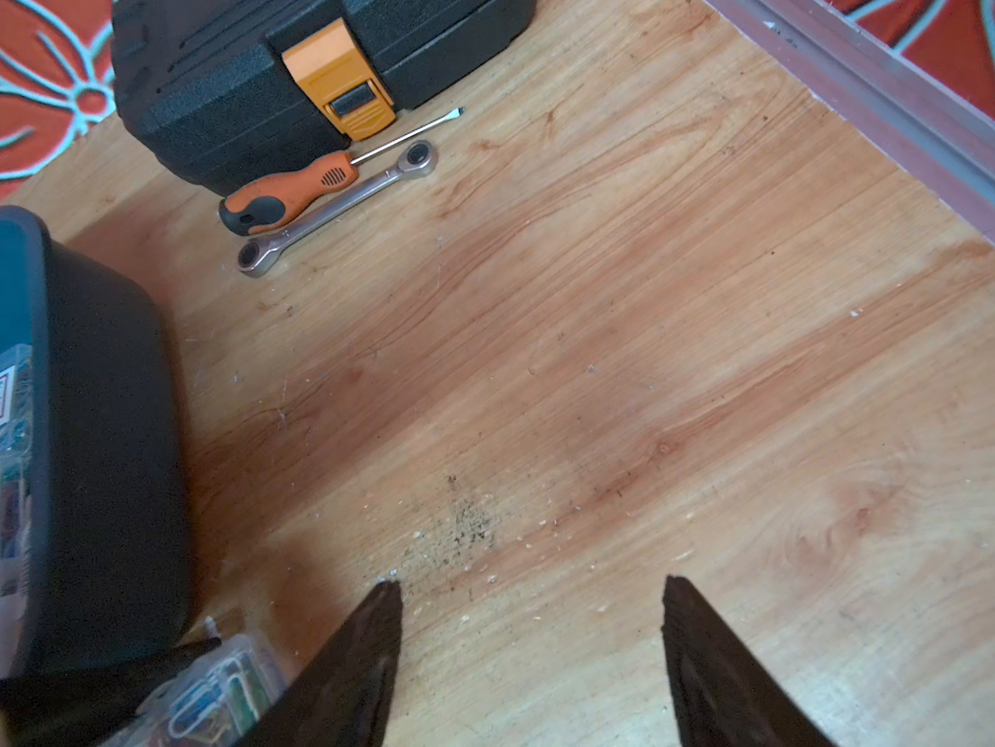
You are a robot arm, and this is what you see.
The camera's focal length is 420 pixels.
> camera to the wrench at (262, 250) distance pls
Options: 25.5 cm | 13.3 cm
25.5 cm
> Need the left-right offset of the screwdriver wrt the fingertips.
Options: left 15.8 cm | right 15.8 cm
left 15.8 cm
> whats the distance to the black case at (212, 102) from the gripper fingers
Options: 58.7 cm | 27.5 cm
27.5 cm
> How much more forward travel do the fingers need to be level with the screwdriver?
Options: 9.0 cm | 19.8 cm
19.8 cm
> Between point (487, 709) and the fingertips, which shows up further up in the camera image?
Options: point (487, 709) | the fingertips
the fingertips
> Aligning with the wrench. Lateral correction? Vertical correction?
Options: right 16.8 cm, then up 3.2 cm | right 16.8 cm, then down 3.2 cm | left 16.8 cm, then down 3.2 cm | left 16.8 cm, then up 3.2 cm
left 16.8 cm, then up 3.2 cm
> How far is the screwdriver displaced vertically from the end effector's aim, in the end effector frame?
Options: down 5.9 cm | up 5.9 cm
up 5.9 cm
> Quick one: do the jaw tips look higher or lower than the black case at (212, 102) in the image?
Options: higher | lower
lower
